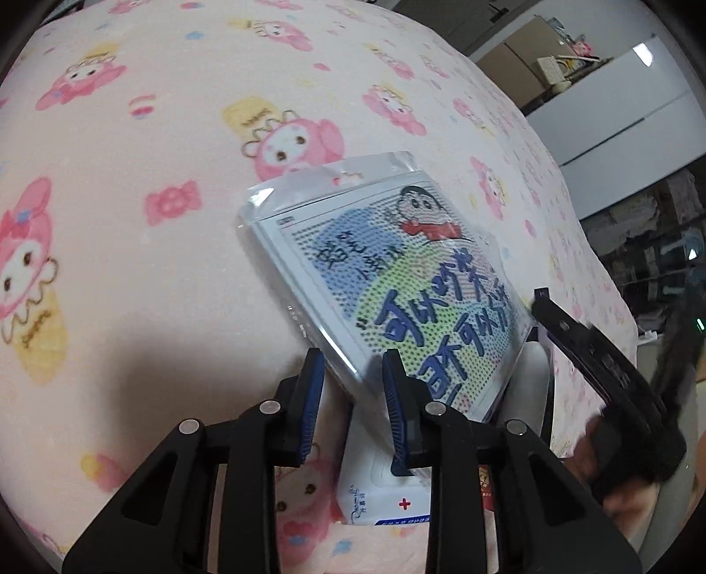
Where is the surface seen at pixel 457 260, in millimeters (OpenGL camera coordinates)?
(76, 19, -183)

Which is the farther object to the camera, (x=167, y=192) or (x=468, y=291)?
(x=468, y=291)

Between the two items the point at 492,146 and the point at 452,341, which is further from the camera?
the point at 492,146

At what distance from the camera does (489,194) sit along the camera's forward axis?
30.8 centimetres

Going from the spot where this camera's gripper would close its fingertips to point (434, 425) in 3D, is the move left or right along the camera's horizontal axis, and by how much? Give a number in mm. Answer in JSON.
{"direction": "right", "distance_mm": 25}

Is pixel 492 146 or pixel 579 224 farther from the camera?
pixel 579 224

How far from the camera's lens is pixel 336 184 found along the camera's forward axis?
163 millimetres

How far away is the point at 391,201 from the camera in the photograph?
17.6 centimetres

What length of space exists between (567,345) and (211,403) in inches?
8.54

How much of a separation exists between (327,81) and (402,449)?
28.3 centimetres

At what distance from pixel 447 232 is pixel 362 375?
12.4cm

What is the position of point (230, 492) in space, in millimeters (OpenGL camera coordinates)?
(-27, -47, -44)

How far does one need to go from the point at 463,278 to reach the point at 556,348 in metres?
0.298

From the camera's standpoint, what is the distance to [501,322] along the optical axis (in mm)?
182

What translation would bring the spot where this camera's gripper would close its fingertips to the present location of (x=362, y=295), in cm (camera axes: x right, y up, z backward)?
(0.6, 3.1, -0.8)

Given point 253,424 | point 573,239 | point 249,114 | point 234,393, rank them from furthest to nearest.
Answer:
point 573,239 → point 249,114 → point 234,393 → point 253,424

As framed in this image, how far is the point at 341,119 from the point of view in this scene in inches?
7.74

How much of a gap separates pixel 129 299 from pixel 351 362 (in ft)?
0.367

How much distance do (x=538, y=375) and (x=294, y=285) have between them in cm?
21.2

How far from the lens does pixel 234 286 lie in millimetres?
124

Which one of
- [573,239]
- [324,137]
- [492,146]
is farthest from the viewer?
[573,239]

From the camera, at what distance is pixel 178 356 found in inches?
3.98

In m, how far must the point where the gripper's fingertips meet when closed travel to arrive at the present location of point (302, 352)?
0.025

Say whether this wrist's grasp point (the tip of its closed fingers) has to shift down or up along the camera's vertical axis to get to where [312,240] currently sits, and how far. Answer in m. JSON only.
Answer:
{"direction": "up", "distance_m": 0.059}

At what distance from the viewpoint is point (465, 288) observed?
17.5 centimetres

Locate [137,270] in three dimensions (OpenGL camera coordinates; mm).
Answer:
(-101, 8, -99)

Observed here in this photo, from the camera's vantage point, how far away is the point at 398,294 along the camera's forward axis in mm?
148
